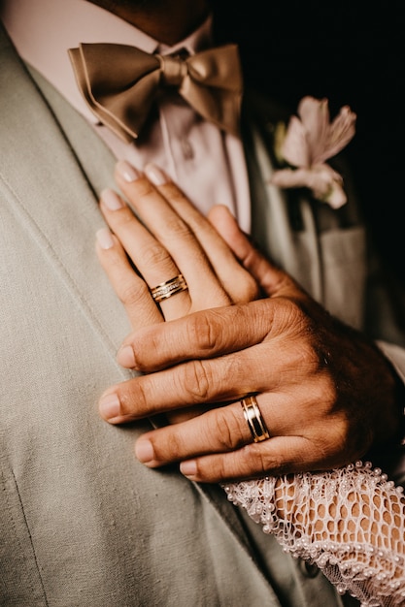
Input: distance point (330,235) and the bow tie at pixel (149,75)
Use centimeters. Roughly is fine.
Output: Looks like 19cm.
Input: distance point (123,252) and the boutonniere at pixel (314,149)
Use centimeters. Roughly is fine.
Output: Looks like 18cm.
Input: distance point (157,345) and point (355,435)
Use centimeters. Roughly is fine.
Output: Looks like 13cm.
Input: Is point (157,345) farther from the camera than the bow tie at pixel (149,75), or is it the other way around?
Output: That would be the bow tie at pixel (149,75).
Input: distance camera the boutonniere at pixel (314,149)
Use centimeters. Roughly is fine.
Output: About 47cm.
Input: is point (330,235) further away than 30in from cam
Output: no
